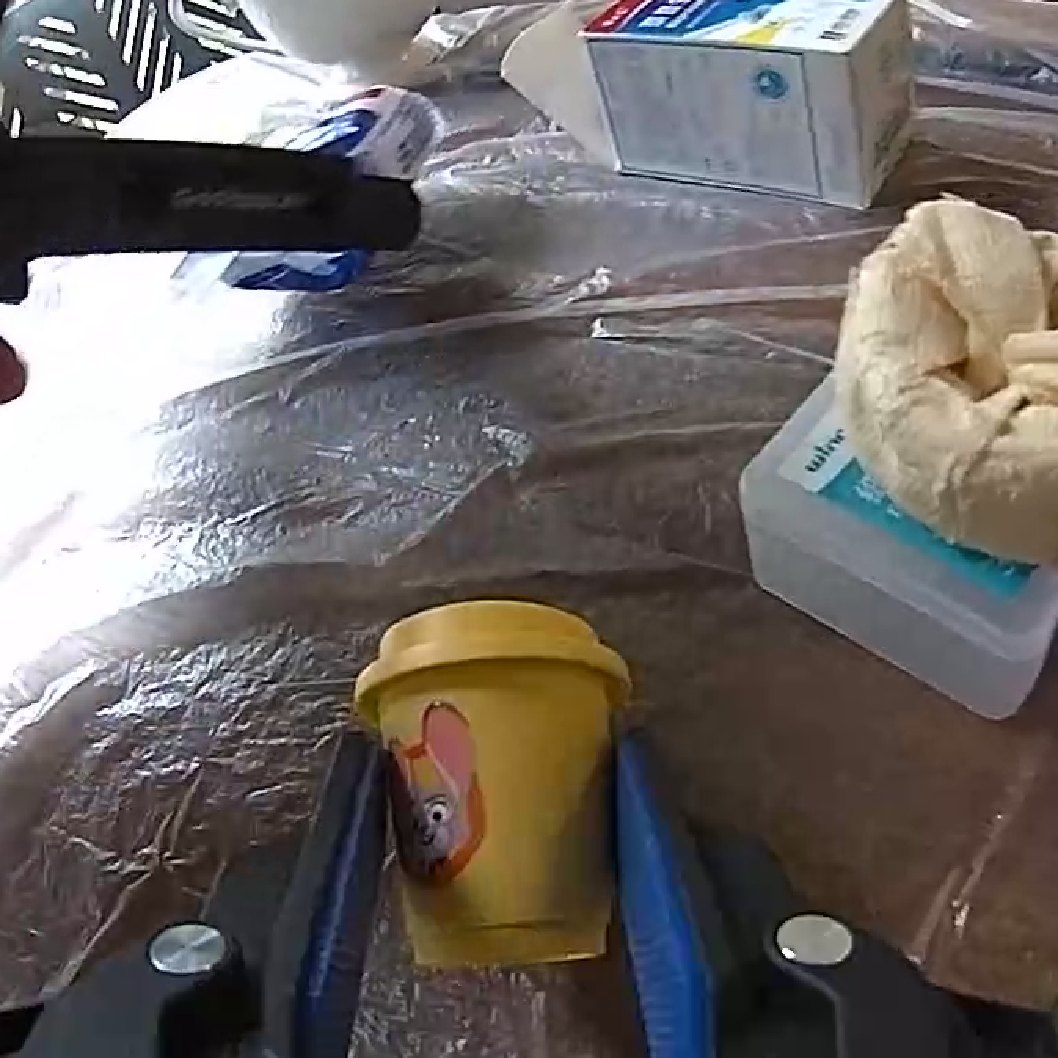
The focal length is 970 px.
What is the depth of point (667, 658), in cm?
16.1
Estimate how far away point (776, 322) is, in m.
0.204
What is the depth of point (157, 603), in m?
0.204
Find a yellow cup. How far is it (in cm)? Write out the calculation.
Pixel: (493, 801)
Endpoints: (489, 600), (497, 967)
Size in pixels = √((497 − 489)² + (967 − 600)²) = 367 px
Actual size ≈ 4.6 cm
Depth = focal length × actual size / size in pixels = 970 × 4.6 / 367 = 12.2 cm
